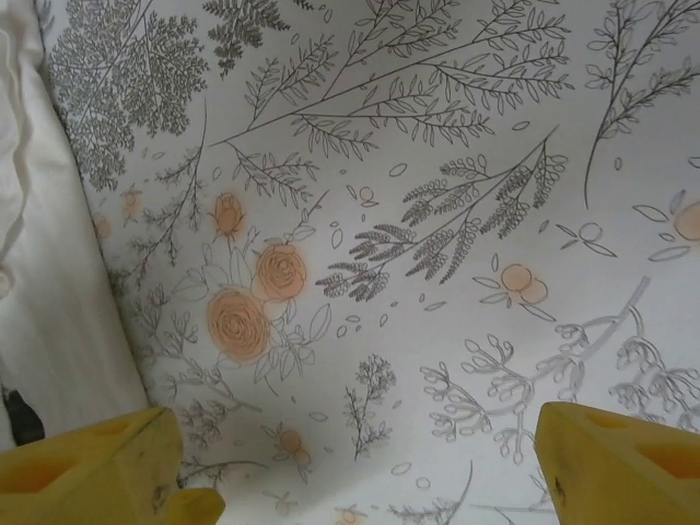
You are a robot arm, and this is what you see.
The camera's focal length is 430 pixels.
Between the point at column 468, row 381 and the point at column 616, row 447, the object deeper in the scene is the point at column 468, row 381.
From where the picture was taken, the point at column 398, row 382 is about 18.6 cm away.
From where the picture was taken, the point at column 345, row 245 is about 18.5 cm away.
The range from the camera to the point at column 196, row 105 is 20.4 cm.
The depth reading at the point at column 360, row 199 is 17.8 cm.
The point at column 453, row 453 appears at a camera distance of 18.1 cm.
